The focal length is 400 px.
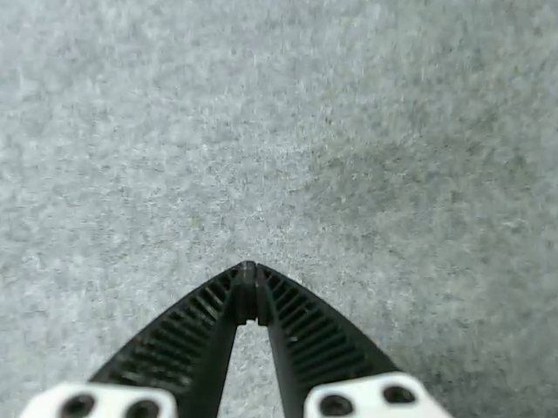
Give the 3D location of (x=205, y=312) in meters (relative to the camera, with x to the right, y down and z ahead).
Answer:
(-0.017, 0.028, 0.105)

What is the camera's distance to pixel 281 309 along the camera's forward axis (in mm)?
105

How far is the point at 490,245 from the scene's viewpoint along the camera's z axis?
0.177 m

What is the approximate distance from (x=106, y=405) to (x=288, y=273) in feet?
0.393

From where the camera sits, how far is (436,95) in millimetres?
181

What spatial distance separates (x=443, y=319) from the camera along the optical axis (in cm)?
17.8

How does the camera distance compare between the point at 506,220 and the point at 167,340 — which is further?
the point at 506,220

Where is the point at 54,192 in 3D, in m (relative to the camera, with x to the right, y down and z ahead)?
(-0.108, -0.007, 0.200)

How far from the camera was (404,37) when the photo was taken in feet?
0.601

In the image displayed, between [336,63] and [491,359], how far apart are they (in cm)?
15.0

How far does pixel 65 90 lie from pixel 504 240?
8.68 inches

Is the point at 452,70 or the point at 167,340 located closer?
the point at 167,340

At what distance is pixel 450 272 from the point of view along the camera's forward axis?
17.9cm

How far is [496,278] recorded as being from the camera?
0.176 meters

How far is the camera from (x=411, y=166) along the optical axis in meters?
0.181

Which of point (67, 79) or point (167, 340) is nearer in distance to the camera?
point (167, 340)

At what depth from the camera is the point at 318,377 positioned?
3.25 inches

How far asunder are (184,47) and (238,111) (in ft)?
0.138

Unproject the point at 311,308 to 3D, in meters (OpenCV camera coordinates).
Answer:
(0.011, 0.027, 0.105)

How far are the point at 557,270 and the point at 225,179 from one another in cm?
15.3

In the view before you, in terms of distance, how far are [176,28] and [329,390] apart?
0.180m
